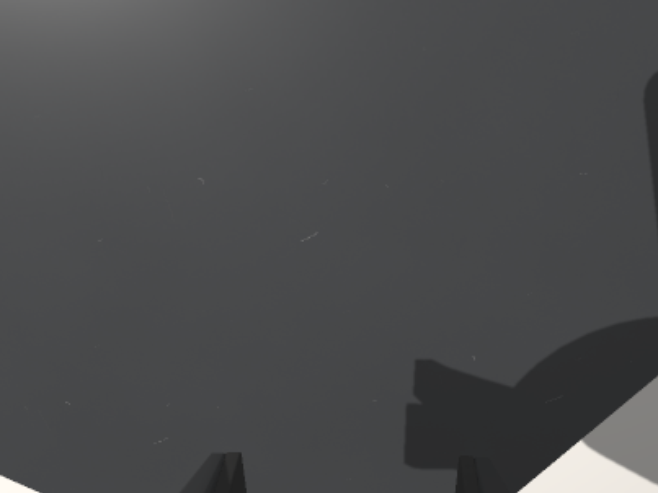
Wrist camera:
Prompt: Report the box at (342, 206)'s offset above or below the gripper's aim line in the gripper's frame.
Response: up: 2.8cm

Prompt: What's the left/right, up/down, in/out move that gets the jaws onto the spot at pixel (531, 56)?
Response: right: 3.5cm, then up: 6.0cm, then forward: 5.6cm

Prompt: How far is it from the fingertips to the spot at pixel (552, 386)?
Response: approximately 7.9cm

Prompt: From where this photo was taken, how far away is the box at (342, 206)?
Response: approximately 13.9cm

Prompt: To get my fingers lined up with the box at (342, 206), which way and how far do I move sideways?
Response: left: 0.4cm

